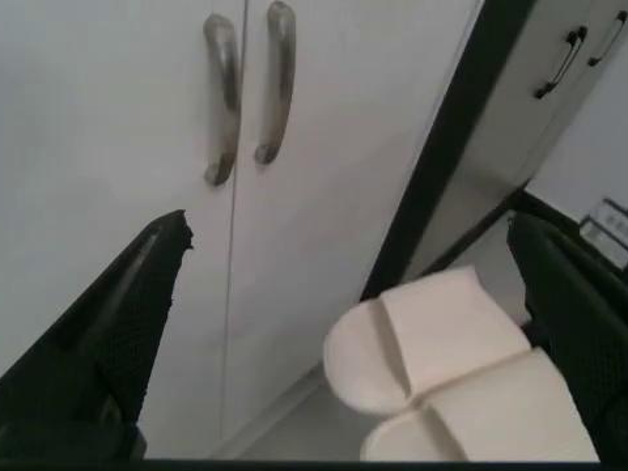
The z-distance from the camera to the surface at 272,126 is 0.33 m.
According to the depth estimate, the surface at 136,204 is 0.29 m from the camera.
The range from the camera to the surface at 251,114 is 0.32 m.
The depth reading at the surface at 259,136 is 0.33 m.
